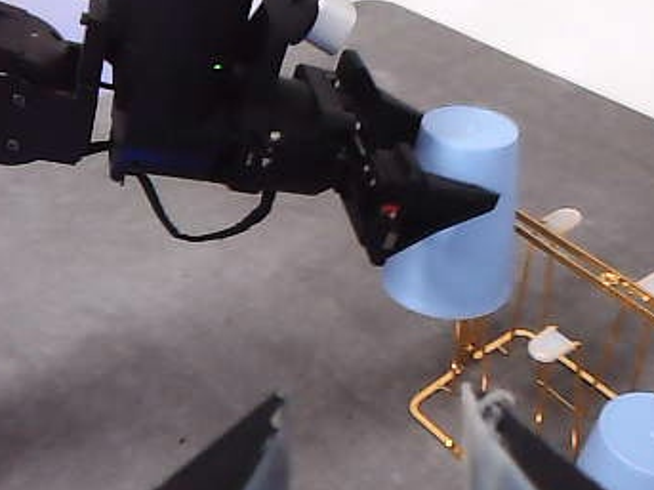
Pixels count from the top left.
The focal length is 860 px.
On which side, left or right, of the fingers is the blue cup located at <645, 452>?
right
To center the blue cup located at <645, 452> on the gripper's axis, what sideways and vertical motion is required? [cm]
right 12.7 / down 18.0
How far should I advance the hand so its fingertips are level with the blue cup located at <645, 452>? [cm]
26.2
